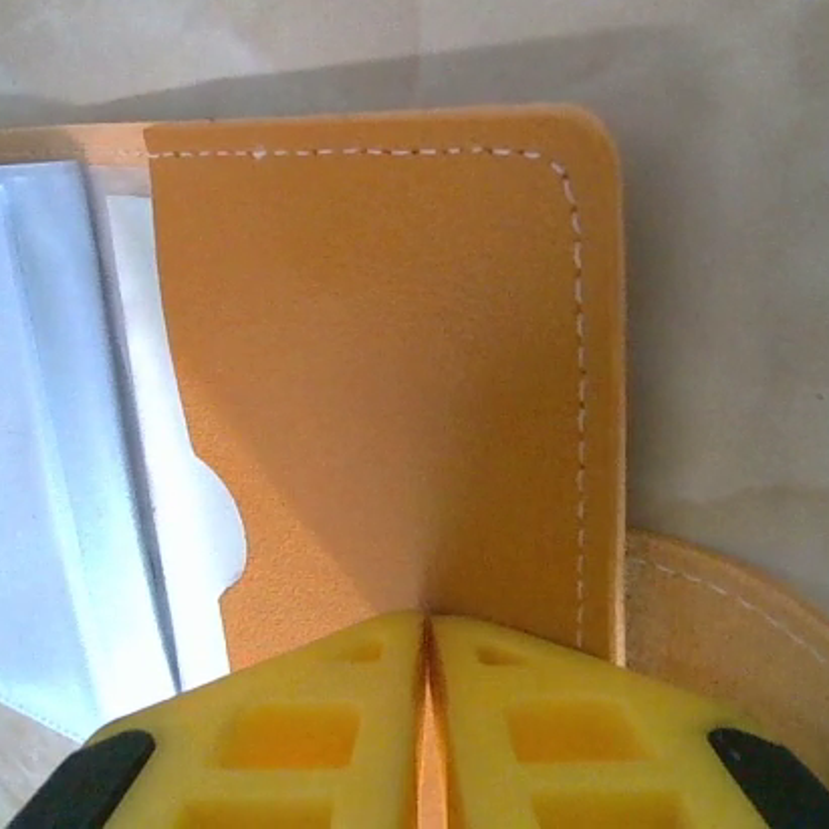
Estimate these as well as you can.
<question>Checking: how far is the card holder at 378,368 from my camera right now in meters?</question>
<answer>0.082 m.</answer>
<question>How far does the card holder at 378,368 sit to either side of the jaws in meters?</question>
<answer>Left by 0.007 m.</answer>
